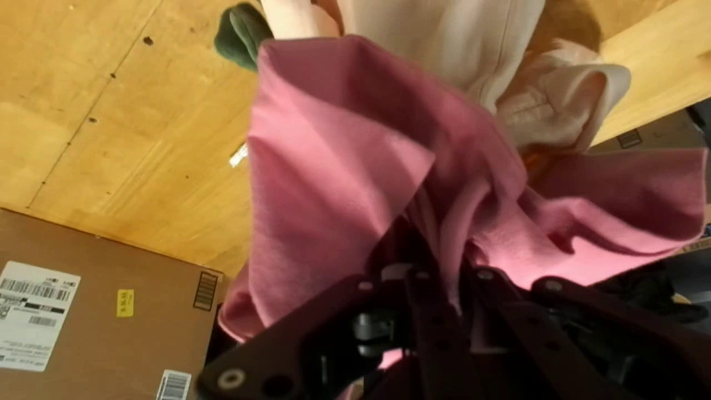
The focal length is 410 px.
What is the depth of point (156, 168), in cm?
56.9
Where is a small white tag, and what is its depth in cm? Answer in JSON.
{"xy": [38, 289], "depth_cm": 64.3}
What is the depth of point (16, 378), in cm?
58.3
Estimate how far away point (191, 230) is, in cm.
72.0
